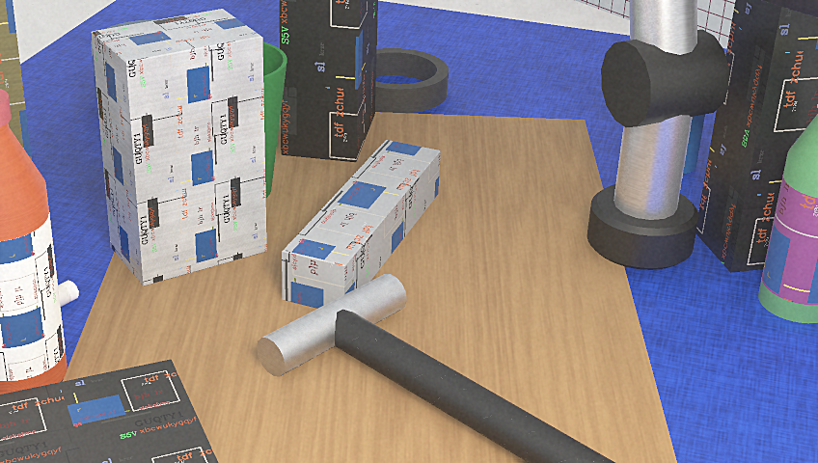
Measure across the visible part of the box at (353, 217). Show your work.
Actual size ~ 5.9 cm
Opposite edges: (332, 198), (392, 253)
Apparent size = sqrt((392 - 332)**2 + (253 - 198)**2) = 81 px
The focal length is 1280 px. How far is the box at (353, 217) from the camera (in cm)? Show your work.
Distance = focal length * actual size / apparent size = 1280 * 5.9 / 81 = 93.2 cm
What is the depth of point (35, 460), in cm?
71.2
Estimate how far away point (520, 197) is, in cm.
102.4
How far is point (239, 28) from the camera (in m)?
0.86
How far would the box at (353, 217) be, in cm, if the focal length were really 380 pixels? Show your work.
Distance = focal length * actual size / apparent size = 380 * 5.9 / 81 = 27.7 cm
